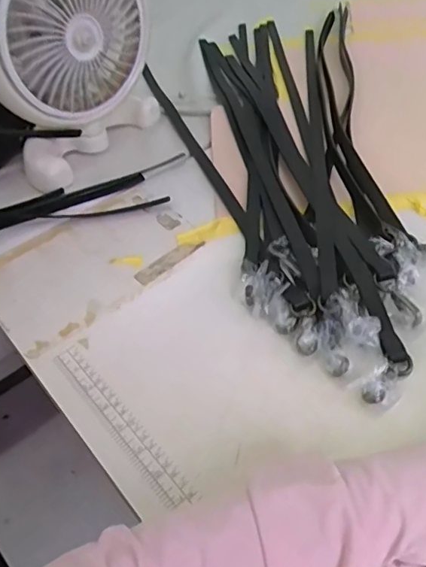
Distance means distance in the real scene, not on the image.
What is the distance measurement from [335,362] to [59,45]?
47.4cm

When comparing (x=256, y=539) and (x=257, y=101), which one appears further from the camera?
(x=257, y=101)

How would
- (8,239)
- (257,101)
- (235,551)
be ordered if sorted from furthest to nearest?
(257,101) → (8,239) → (235,551)

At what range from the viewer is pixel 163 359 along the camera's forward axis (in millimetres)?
442

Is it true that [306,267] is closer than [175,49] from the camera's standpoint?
Yes

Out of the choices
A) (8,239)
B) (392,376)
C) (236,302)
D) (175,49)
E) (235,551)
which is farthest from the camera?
(175,49)

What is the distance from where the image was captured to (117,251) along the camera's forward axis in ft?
1.765

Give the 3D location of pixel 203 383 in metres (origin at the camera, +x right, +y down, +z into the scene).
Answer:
(-0.007, 0.083, 0.420)

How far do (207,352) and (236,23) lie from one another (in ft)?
2.675

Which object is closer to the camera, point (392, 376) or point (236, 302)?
point (392, 376)

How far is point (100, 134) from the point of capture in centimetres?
70.6

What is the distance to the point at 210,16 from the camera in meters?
1.017

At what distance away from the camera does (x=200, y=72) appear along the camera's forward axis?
877 millimetres

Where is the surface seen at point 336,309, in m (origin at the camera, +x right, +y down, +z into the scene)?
(0.105, 0.022, 0.425)

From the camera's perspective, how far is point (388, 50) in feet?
2.725

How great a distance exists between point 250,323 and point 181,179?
0.246 meters

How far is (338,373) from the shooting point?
1.283ft

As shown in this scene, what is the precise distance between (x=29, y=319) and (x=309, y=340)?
26.3 centimetres

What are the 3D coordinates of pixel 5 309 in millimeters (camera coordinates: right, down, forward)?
(-197, 25, 504)

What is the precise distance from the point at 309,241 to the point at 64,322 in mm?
243

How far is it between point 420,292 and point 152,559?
0.313 metres

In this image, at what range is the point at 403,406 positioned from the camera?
1.236 ft

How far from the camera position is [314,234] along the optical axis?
492 millimetres
